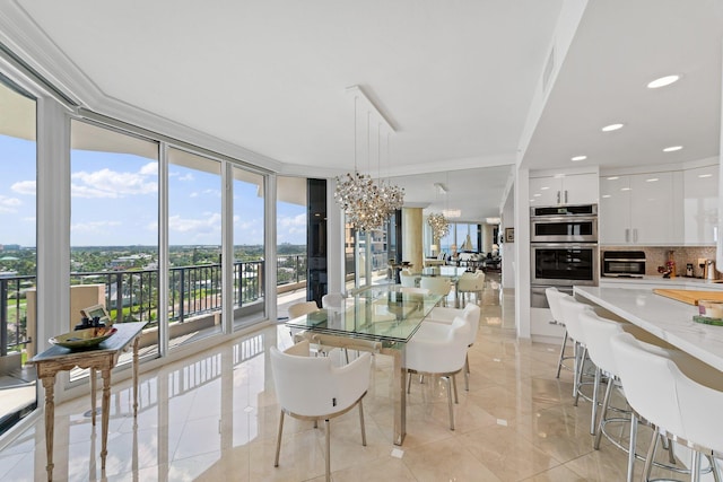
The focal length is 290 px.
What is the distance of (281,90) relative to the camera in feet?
8.81

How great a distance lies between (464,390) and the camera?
2852 millimetres

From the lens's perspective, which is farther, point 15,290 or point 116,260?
point 116,260

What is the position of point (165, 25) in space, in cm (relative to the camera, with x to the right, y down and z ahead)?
(-125, -137, 187)

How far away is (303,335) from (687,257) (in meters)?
5.24

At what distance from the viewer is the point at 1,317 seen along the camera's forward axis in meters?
2.35

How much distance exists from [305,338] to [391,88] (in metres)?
2.30

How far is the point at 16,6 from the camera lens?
5.63 feet

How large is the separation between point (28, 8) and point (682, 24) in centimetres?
348

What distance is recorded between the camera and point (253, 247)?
4988 millimetres

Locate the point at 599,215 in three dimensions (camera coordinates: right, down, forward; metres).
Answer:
(3.25, -0.35, 4.01)

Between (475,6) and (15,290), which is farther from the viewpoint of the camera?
(15,290)

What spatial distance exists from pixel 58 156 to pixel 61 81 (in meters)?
0.70

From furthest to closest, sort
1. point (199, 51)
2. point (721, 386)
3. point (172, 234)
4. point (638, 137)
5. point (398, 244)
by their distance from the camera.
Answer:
point (398, 244) > point (172, 234) > point (638, 137) > point (199, 51) > point (721, 386)

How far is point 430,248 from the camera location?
6320 mm

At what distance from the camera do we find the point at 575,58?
1603 mm

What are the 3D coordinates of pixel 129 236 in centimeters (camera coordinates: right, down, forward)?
(-267, -5, 337)

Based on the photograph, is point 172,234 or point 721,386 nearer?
point 721,386

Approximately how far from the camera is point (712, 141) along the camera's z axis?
3.00 meters

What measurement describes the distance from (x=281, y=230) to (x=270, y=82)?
317 centimetres

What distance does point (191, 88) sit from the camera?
2.65 metres

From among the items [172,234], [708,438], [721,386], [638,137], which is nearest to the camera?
[708,438]

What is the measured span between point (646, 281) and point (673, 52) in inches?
135
